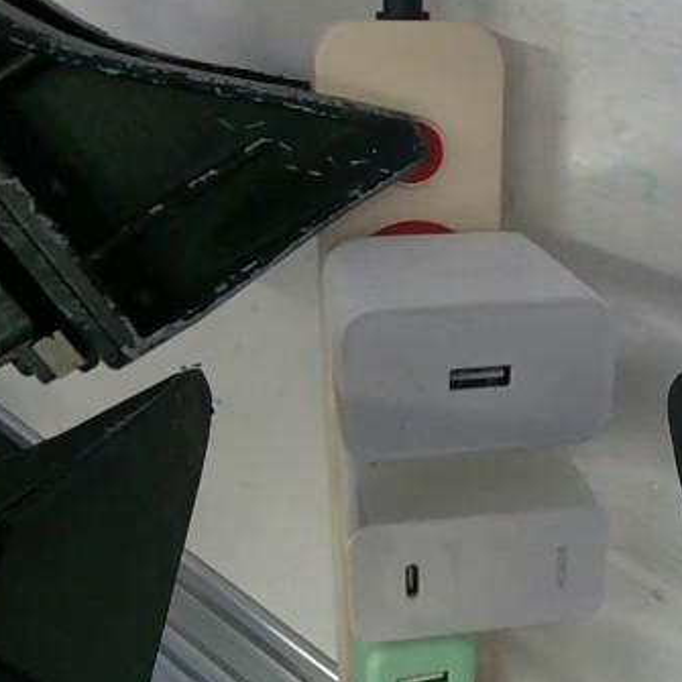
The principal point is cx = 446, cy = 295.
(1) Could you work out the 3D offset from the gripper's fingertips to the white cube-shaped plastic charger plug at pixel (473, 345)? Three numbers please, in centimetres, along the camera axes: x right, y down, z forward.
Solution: 0.7, -0.9, 0.1
